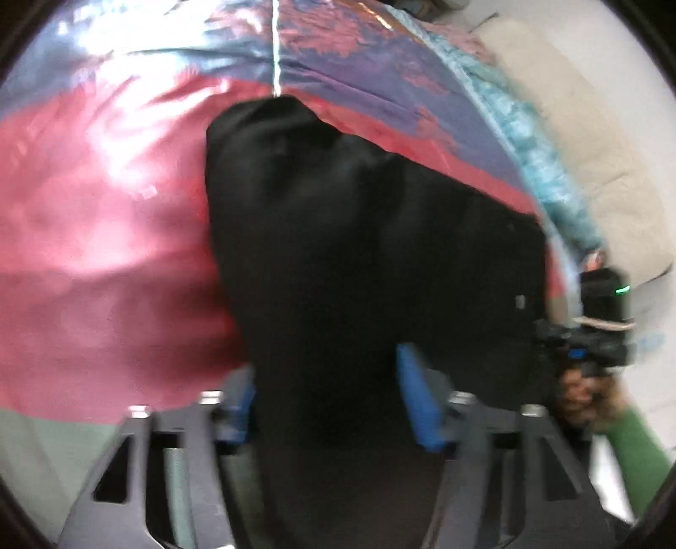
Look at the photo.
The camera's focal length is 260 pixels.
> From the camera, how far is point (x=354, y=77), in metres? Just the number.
0.266
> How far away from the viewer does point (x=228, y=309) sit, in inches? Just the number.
4.8
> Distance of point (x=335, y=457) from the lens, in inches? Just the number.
3.8
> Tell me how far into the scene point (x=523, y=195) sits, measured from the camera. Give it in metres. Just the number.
0.445
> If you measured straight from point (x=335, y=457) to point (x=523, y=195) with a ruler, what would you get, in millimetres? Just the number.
602
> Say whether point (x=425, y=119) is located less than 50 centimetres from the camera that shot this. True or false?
True.
